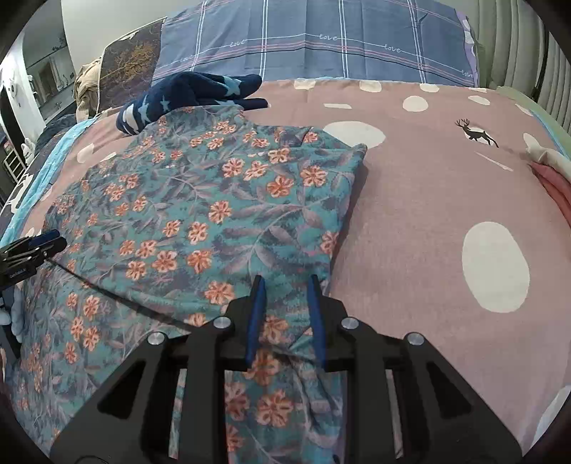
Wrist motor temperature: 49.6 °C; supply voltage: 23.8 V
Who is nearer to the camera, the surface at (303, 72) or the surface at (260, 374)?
The surface at (260, 374)
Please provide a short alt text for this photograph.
Black gripper fingers reach towards a dark floral cloth spread on a pink bed with pale dots.
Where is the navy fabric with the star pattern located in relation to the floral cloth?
Next to its far edge
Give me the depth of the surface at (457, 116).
13.1 in
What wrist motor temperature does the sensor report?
49.6 °C
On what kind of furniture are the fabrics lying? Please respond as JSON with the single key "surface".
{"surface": "bed"}
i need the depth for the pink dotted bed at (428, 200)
5.4 in
